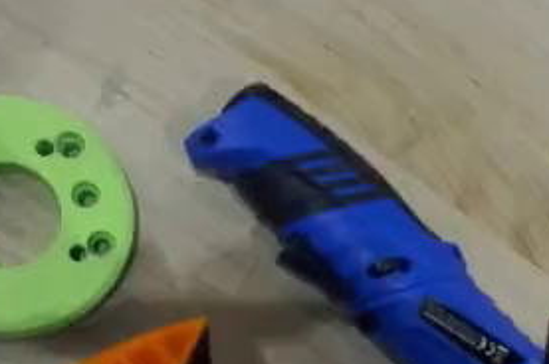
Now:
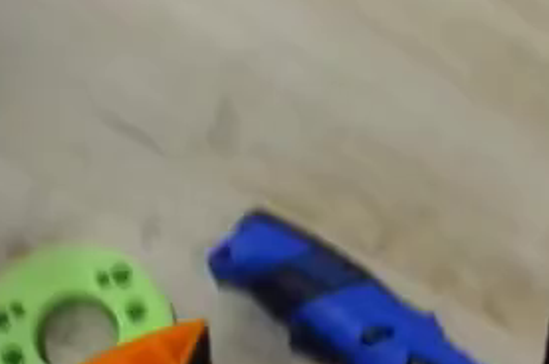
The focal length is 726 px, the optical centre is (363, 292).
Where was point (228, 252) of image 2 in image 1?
[215, 136]
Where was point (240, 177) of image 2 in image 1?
[236, 32]
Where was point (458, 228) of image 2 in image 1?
[495, 136]
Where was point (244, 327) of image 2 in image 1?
[223, 227]
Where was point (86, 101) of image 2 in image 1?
out of view
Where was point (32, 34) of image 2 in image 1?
out of view
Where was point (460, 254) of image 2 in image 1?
[493, 169]
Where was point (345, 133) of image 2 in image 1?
out of view
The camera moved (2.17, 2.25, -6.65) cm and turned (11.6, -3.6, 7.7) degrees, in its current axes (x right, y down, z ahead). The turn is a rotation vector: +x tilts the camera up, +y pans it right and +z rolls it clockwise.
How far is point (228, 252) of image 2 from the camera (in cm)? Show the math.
Same point in image 1: (215, 136)
Lens distortion: small
Without the rotation = (215, 136) rotated by (-11.6, 3.6, -7.7) degrees = (255, 303)
Parallax in y = 303 - 252 = 51 px
Pixels from centre = 303 - 292 = 11 px
Depth = (focal length * move down - pixels from centre * move ahead) / parallax = (726 * 2.25 - 11 * (-6.65)) / 51 = (1633.5 - (-73.15)) / 51 = 1706.65 / 51 = 33.5 cm
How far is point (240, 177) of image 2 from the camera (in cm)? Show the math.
Same point in image 1: (236, 32)
Lens distortion: small
Without the rotation = (236, 32) rotated by (-11.6, 3.6, -7.7) degrees = (265, 205)
Parallax in y = 205 - 177 = 28 px
Pixels from centre = 205 - 292 = -87 px
Depth = (focal length * move down - pixels from centre * move ahead) / parallax = (726 * 2.25 - (-87) * (-6.65)) / 28 = (1633.5 - 578.55) / 28 = 1054.95 / 28 = 37.7 cm
